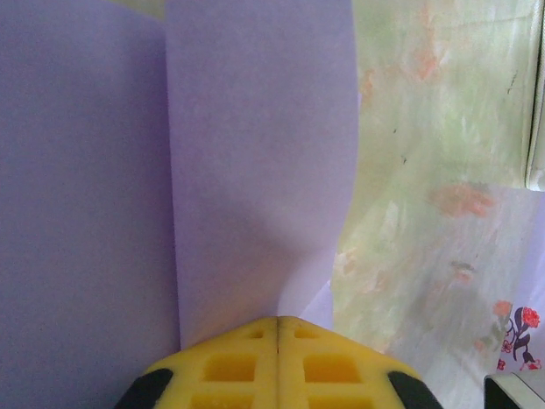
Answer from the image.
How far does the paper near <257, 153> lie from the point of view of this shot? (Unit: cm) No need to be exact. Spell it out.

Seven centimetres

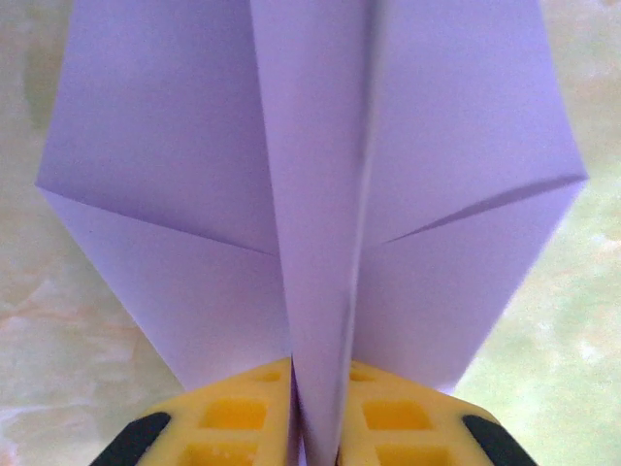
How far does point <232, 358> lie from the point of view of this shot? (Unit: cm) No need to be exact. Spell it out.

Nine centimetres

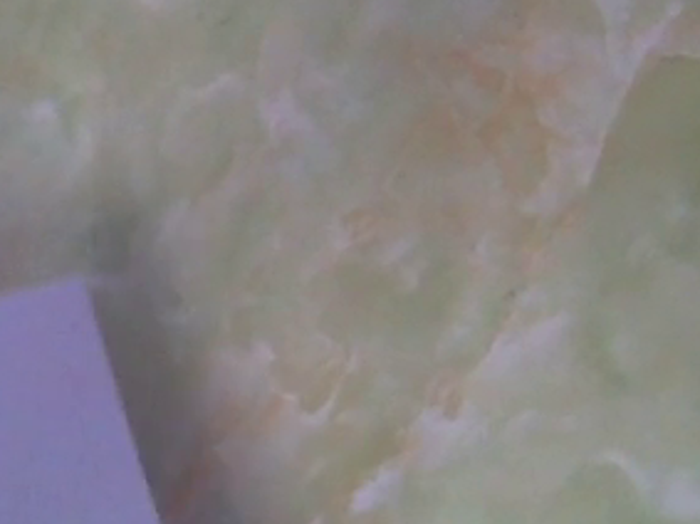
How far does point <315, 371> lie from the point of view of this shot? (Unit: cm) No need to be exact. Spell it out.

Twenty-five centimetres

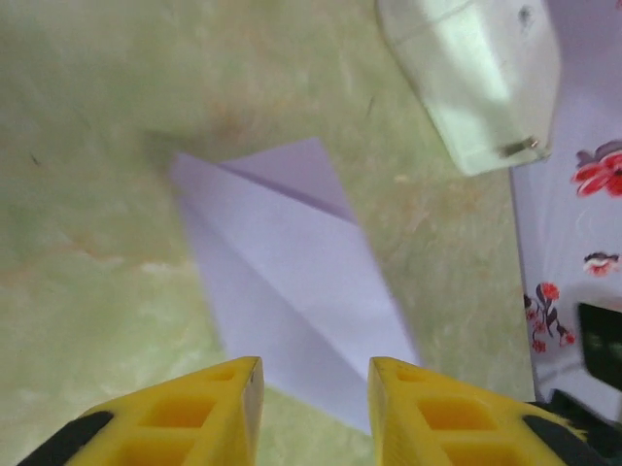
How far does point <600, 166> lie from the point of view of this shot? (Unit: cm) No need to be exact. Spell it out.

Fifty-eight centimetres

